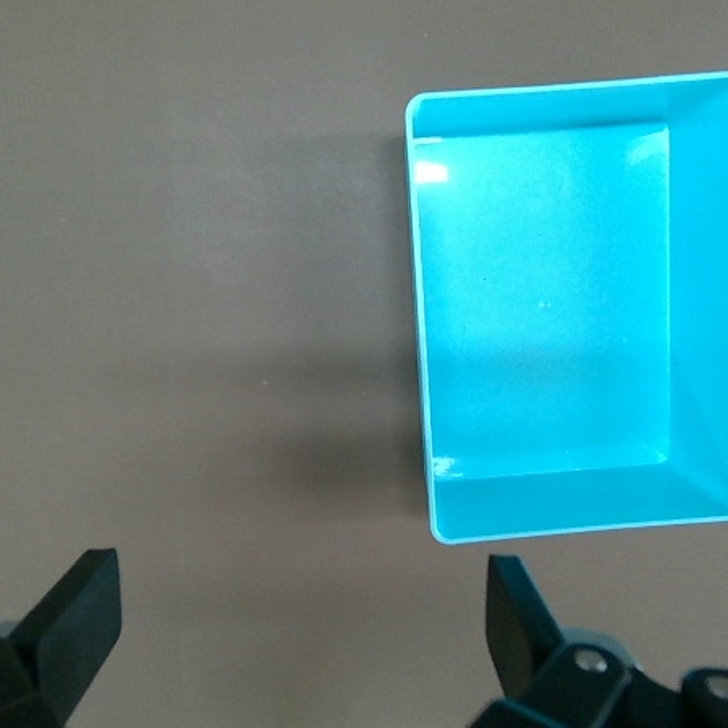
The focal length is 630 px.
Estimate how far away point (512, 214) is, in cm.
52.9
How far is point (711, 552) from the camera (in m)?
0.57
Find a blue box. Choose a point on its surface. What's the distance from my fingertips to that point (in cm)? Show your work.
Where the fingertips would meet: pixel (308, 570), depth ≈ 16.4 cm
Blue box: pixel (714, 298), depth ≈ 49.0 cm
Forward = object depth − fingertip depth = 49.0 − 16.4 = 32.6 cm
Right of the fingertips ≈ 29.8 cm
Down from the fingertips ≈ -9.4 cm
Straight-line distance = √(forward² + right² + down²) = √(32.6² + 29.8² + (-9.4)²) = 45.2 cm
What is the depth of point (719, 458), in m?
0.51
